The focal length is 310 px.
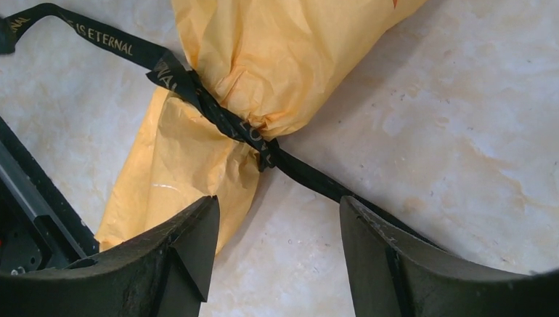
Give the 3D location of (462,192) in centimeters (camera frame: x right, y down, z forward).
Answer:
(11.5, 2.1, 19.3)

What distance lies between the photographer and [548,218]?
6.91 inches

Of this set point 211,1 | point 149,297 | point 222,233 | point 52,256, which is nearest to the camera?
point 149,297

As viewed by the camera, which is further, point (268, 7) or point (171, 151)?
point (171, 151)

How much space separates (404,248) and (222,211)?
0.475ft

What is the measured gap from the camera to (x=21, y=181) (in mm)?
363

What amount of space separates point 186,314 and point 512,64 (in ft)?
0.727

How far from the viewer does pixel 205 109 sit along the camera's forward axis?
195 mm

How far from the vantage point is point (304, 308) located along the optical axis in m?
0.226

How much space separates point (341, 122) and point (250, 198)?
85 millimetres

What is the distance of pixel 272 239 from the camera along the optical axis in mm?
239

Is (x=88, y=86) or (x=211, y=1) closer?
(x=211, y=1)

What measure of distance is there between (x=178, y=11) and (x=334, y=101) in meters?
0.126

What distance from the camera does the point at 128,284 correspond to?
2.53 inches

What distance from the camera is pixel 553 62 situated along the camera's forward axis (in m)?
0.180

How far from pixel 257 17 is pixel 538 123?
0.573 feet

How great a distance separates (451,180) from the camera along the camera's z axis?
0.643ft

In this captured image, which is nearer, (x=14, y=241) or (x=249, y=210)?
(x=249, y=210)

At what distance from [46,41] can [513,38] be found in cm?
45.1

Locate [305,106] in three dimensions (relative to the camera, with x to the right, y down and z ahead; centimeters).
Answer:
(1.5, -2.9, 17.8)

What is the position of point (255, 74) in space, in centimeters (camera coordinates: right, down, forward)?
(-1.4, -5.0, 18.7)

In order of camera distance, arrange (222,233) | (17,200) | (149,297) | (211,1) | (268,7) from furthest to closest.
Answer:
(17,200)
(222,233)
(211,1)
(268,7)
(149,297)

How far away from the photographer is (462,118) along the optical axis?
19.6cm
